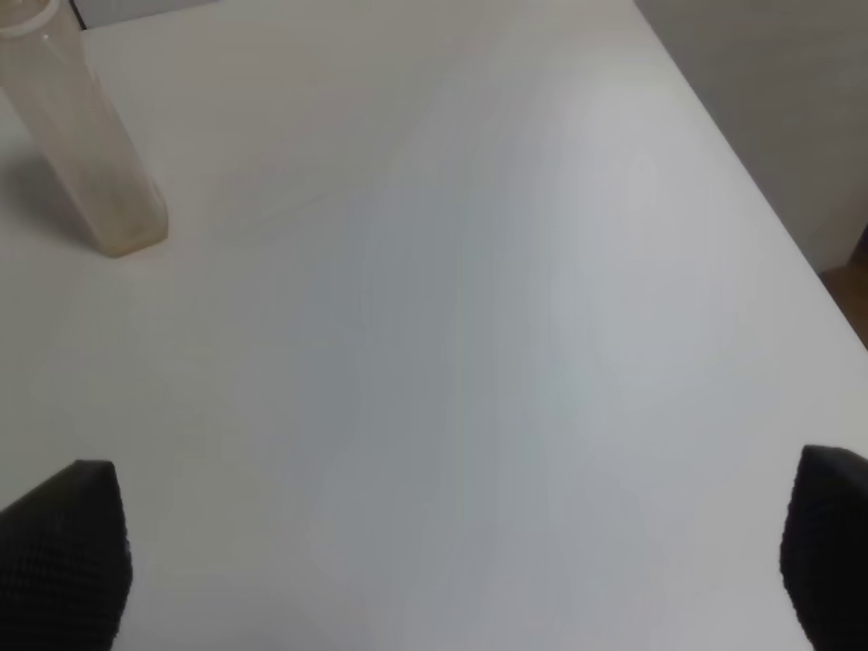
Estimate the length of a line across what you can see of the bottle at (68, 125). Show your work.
Actual span ≈ 4.2 cm
Edges: (35, 142), (111, 105)
Apparent span = √((111 - 35)² + (142 - 105)²) = 85 px
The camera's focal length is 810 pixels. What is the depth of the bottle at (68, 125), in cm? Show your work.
Depth = focal length × actual span / apparent span = 810 × 4.2 / 85 = 40.0 cm
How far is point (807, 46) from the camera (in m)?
0.86
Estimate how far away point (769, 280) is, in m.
0.43
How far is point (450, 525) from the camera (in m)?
0.36
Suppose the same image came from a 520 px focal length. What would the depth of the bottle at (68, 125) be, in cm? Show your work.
Depth = focal length × actual span / apparent span = 520 × 4.2 / 85 = 25.7 cm
